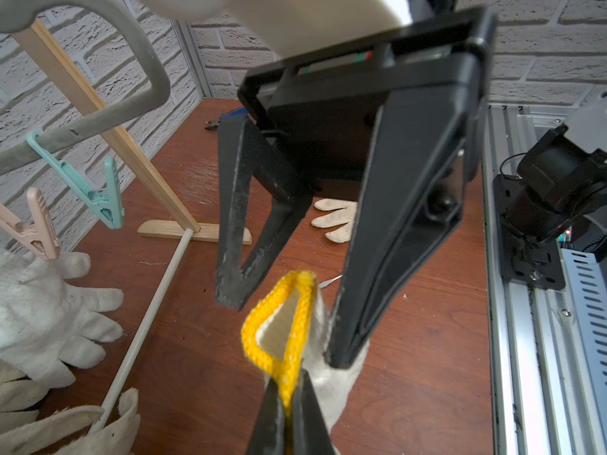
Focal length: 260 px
**Check: the pink peg near (22,224) lies to the left of the end effector? Return JSON.**
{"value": true}

**What's the approach-axis offset to the pink peg near (22,224) from the fingertips? Use centimeters. Return JSON.**
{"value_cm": 11.7}

**In the eye-in-hand camera, how far vertically is the pink peg near (22,224) from the gripper's approach line? Use centimeters. Return JSON. Count up as positive.**
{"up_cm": 0.6}

